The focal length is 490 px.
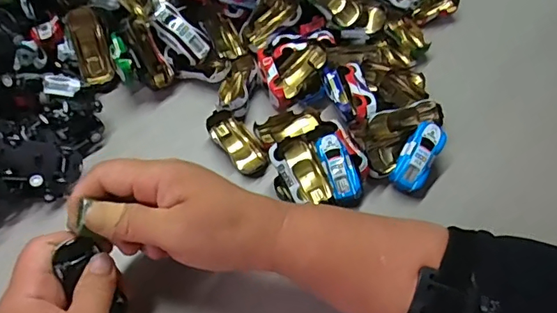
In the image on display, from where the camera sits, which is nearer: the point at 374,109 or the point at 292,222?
the point at 292,222

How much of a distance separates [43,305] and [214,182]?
12.2cm

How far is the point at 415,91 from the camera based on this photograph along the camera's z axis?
466mm

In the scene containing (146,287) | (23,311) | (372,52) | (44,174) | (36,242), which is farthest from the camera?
(372,52)

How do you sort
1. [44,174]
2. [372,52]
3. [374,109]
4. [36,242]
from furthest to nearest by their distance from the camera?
[372,52]
[374,109]
[44,174]
[36,242]

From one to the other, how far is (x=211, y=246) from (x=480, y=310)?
0.165 m

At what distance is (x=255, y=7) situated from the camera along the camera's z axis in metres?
0.503

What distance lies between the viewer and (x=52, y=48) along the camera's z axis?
18.48 inches

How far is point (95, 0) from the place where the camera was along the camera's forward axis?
0.452m

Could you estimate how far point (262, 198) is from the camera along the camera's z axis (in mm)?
317

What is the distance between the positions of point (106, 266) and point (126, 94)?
21.2 centimetres

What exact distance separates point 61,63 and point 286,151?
236 mm

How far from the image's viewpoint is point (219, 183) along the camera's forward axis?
1.025 ft

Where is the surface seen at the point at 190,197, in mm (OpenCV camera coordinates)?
(-53, 25, 293)

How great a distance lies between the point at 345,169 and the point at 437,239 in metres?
0.120

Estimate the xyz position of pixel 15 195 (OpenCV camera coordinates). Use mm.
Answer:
(-203, 32, 384)

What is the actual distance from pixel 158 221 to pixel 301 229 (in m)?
0.087

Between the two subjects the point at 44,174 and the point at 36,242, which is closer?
the point at 36,242

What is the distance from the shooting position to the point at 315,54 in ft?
1.565

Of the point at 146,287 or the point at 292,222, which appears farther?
the point at 146,287

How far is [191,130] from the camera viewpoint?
0.451 meters

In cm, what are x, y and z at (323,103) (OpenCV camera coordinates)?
(4.3, -4.9, 47.0)

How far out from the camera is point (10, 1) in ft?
1.473
